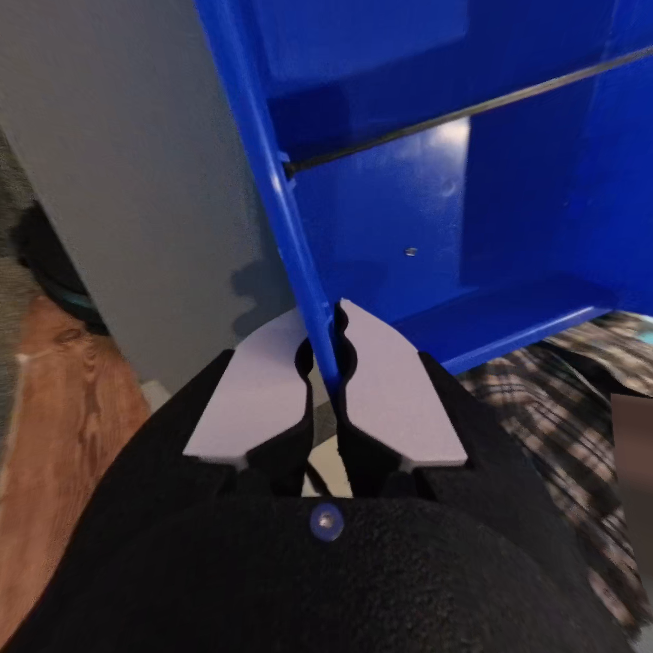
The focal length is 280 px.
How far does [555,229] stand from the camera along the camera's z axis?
7.80 inches

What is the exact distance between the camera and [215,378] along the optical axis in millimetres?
83

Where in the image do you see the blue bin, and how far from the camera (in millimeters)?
[393,214], 166 millimeters

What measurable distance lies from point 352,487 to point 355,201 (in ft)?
0.53

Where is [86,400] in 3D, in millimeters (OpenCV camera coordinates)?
(-363, 112, 432)

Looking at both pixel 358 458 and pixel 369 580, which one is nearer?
pixel 369 580

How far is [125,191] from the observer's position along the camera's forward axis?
12.4 centimetres

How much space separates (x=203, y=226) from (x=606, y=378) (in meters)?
0.49

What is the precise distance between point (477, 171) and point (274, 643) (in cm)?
20.8

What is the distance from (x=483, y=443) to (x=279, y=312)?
0.16m

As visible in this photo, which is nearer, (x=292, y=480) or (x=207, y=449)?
(x=207, y=449)

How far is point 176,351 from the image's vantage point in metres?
0.17

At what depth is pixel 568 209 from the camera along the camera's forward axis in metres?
0.19

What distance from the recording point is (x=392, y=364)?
8.9cm

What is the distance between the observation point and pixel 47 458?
364 mm

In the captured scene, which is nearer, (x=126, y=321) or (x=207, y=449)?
(x=207, y=449)

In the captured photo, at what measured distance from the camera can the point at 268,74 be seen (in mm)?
116

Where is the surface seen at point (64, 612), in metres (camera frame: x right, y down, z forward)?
(-0.039, 0.042, 0.042)
